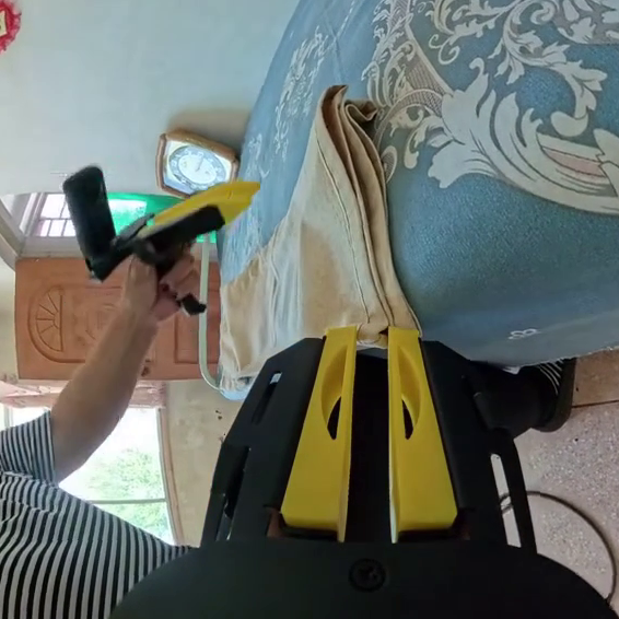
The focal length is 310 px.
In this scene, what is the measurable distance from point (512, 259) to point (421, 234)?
3.38 inches

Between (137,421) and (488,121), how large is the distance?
15.690 ft

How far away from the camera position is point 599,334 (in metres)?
0.237

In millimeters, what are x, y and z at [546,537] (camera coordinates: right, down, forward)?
(779, 773, 647)

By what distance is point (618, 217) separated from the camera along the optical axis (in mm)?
111

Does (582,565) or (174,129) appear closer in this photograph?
(582,565)

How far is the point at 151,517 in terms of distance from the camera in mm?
3601

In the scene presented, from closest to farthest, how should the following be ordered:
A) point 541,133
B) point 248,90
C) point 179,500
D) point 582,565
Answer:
point 541,133, point 582,565, point 248,90, point 179,500

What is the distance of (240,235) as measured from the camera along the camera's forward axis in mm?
1347

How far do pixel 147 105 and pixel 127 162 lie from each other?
483mm

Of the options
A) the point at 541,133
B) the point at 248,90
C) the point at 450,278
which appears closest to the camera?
the point at 541,133

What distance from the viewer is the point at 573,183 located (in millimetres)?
127

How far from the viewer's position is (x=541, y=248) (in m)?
0.160

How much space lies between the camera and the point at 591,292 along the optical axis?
0.514 ft

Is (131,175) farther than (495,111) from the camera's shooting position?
Yes

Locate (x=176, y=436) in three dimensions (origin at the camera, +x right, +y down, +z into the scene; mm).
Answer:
(-1935, 1714, 3963)

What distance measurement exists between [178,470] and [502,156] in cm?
479.7

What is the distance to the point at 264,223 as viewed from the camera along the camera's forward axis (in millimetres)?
922

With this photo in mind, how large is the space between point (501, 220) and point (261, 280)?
25.09 inches

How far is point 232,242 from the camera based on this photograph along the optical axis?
1538 millimetres

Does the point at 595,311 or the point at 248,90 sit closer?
the point at 595,311

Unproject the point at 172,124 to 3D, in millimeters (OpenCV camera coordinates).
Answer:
(-771, -995, 1454)

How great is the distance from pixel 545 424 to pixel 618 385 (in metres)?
0.249
